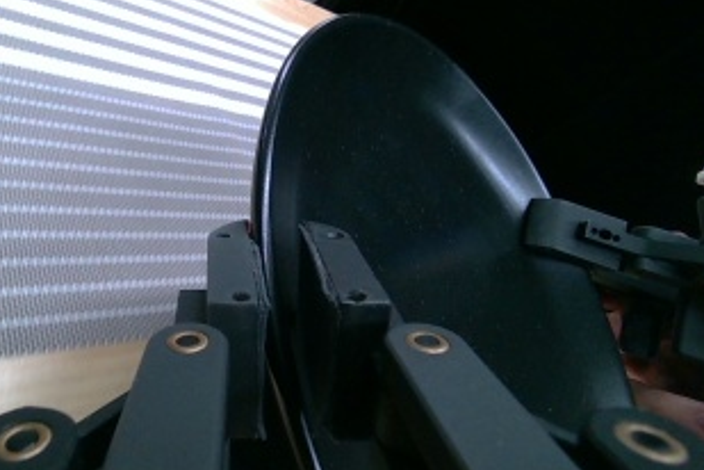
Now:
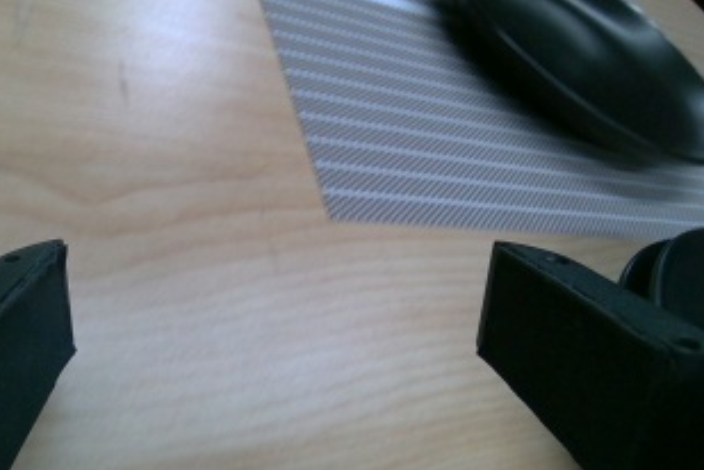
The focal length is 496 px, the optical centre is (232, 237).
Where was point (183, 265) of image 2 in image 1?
out of view
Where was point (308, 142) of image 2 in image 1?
out of view
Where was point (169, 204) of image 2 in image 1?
out of view
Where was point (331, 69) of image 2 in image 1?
out of view
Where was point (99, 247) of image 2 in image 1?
out of view
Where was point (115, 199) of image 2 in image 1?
out of view
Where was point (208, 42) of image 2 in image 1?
out of view
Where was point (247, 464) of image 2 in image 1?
out of view
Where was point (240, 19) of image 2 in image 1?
out of view
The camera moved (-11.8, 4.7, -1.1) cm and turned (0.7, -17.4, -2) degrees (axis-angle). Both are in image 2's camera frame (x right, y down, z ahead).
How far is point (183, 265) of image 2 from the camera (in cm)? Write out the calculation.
In image 1: out of view, so can't triangulate
Estimated depth ≈ 14.6 cm
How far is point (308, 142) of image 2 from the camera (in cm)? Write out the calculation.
In image 1: out of view, so can't triangulate
Estimated depth ≈ 19.5 cm
